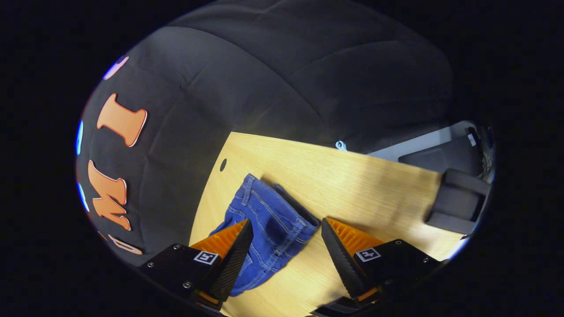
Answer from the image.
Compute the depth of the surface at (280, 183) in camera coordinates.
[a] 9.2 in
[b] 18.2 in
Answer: [a] 9.2 in
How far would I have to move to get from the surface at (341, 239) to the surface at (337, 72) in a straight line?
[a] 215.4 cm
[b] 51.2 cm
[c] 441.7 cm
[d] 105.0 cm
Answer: [b] 51.2 cm
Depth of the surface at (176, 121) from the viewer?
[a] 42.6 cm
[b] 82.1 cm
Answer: [a] 42.6 cm
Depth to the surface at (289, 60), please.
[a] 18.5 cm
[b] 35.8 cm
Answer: [b] 35.8 cm
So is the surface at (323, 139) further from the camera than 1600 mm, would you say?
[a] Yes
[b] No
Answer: [b] No
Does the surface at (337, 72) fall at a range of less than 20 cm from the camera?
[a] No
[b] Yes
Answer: [a] No
